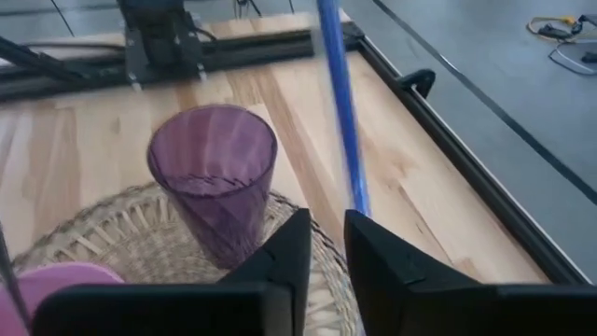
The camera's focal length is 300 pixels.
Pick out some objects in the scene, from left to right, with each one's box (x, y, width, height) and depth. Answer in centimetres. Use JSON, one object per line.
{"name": "pink bowl", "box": [0, 262, 124, 74], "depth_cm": 23.4}
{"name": "woven round placemat", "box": [13, 183, 347, 152], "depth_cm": 33.1}
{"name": "purple plastic cup", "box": [147, 105, 130, 164], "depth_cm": 26.7}
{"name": "black clamp", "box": [396, 69, 40, 29], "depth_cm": 51.5}
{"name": "yellow and black cable", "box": [526, 16, 71, 27], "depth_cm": 259.9}

